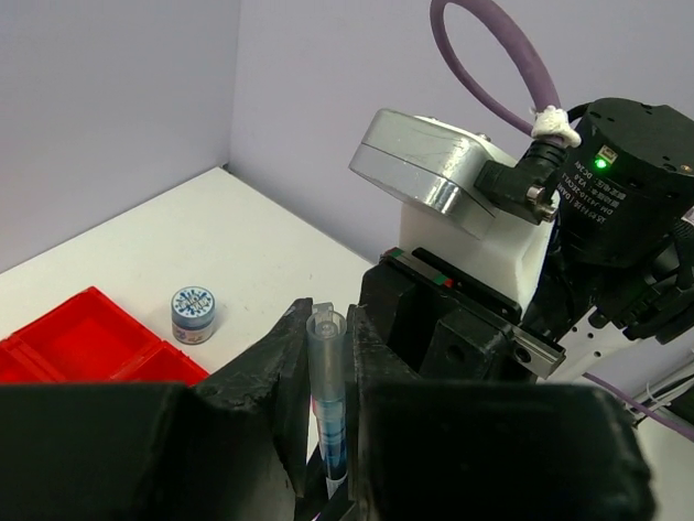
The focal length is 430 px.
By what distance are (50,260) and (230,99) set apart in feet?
1.568

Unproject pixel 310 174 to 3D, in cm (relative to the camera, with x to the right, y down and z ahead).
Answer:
(-8.0, -18.7, 94.4)

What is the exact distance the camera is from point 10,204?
0.643 m

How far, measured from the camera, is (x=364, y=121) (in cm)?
81.3

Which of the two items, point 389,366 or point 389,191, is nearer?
point 389,366

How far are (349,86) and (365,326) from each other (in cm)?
75.3

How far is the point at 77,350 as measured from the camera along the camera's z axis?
24.58 inches

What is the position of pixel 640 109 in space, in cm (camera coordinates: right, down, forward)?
(12.7, -6.5, 18.5)

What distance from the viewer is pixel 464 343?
14.3 cm

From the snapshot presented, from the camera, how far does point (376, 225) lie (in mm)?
922

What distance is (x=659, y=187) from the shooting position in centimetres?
16.1

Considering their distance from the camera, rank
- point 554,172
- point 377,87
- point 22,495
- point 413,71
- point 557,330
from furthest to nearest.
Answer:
point 377,87 > point 413,71 > point 557,330 > point 554,172 > point 22,495

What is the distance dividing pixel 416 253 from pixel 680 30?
1.911 ft

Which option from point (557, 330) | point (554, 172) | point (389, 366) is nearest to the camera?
point (389, 366)

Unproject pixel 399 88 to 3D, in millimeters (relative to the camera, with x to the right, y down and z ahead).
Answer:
(90, -296, 745)

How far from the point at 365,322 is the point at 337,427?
0.040 meters

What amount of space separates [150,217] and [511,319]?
0.837m

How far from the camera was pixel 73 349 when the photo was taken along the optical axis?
624 mm

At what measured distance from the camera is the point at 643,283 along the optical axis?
230mm

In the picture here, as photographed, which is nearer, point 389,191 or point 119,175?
point 389,191

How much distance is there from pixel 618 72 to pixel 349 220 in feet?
1.794

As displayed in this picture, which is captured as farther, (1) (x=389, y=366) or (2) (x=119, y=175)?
(2) (x=119, y=175)

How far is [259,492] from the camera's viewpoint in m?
0.067
